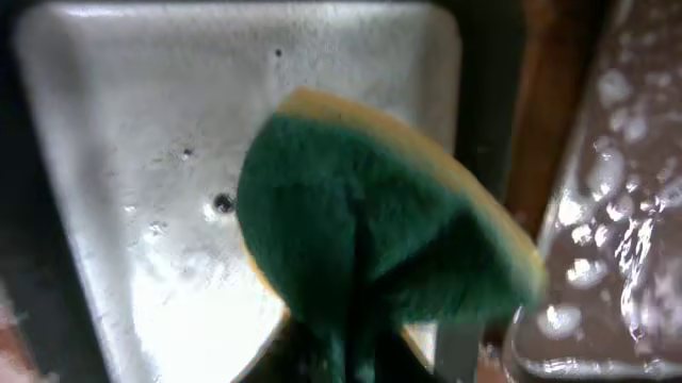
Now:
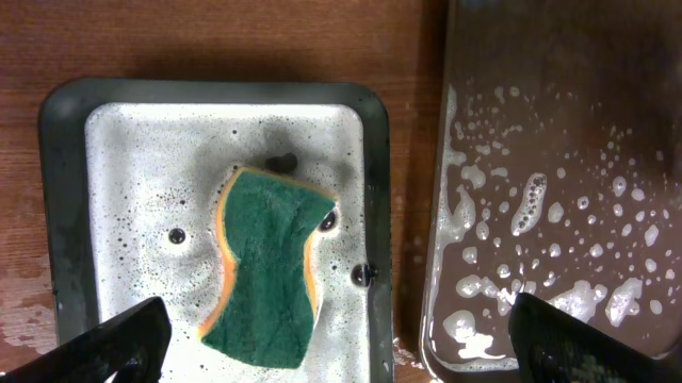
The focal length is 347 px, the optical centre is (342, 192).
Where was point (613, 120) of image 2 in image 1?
out of view
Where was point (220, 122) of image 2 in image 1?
[232, 38]
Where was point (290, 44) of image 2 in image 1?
out of view
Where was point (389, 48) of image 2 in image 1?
out of view
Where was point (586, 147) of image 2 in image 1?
out of view
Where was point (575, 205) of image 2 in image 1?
out of view
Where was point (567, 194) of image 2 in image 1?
out of view
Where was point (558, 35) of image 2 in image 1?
out of view
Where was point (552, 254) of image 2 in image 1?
out of view
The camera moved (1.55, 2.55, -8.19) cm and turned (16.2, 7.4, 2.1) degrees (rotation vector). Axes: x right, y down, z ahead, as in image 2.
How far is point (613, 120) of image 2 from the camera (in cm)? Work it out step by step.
Match in image 1: out of view, so can't triangulate
Depth: about 30.0 cm
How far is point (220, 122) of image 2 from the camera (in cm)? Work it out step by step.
Match in image 1: (232, 38)
Lens distortion: small
Without the rotation = (232, 38) rotated by (-16.2, -7.4, -2.1) degrees = (187, 145)
Parallax in x = 187 - 220 = -33 px
Pixels from centre = 187 - 342 = -155 px
Depth = (focal length * move right - pixels from centre * move ahead) / parallax = (347 * 1.55 - (-155) * (-8.19)) / (-33) = (537.85 - 1269.45) / (-33) = -731.6 / (-33) = 22.2 cm
